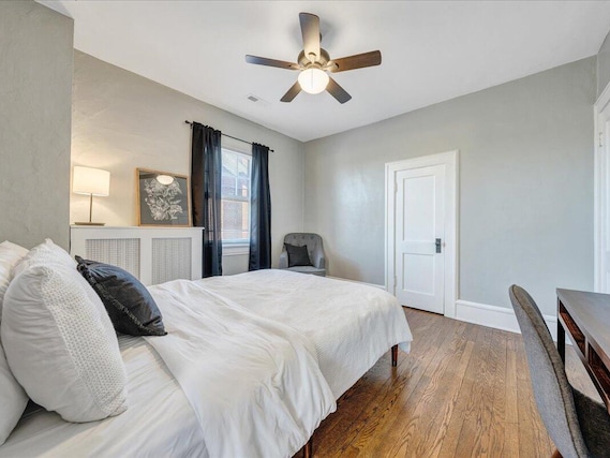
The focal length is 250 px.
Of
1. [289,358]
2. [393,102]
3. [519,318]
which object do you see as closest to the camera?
[519,318]

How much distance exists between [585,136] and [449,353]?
2.39 meters

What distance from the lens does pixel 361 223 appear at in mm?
3957

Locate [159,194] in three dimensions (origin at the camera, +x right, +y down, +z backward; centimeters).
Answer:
(-166, -40, -293)

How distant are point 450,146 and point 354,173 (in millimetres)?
1425

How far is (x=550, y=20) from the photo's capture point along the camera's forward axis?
1848mm

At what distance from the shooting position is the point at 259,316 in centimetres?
142

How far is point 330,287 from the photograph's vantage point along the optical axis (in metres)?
2.13

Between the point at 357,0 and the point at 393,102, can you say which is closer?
the point at 357,0

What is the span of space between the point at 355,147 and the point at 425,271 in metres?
2.19

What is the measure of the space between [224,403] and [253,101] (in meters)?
3.26

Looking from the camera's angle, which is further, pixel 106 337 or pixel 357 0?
pixel 357 0

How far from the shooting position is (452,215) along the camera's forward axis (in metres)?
3.01

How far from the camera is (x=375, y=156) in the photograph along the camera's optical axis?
148 inches

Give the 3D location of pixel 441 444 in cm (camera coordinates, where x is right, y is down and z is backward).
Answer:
(72, 113, -128)

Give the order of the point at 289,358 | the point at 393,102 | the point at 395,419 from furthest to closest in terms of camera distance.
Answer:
the point at 393,102
the point at 395,419
the point at 289,358

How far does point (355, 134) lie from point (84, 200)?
3.54m

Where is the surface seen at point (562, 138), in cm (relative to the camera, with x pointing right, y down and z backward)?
(254, -89, -235)

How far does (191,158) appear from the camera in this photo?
320 centimetres

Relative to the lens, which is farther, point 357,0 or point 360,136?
point 360,136

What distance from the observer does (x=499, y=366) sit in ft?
6.40

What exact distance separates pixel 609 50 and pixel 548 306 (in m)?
2.27

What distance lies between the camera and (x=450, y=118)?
304 centimetres
